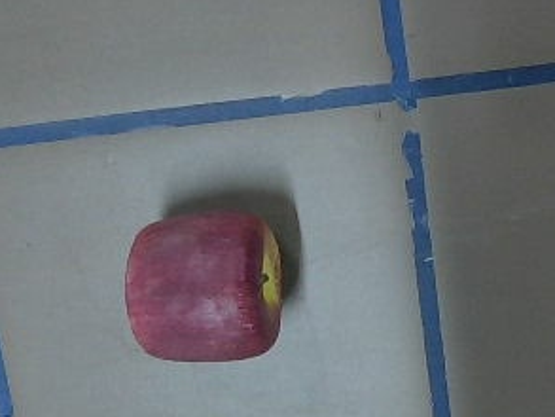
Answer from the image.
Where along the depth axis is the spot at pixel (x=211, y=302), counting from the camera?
Roughly 40.9 centimeters.
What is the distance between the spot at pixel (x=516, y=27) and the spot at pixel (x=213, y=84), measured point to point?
About 15.7 centimeters apart.
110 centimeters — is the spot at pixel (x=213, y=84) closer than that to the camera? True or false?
True
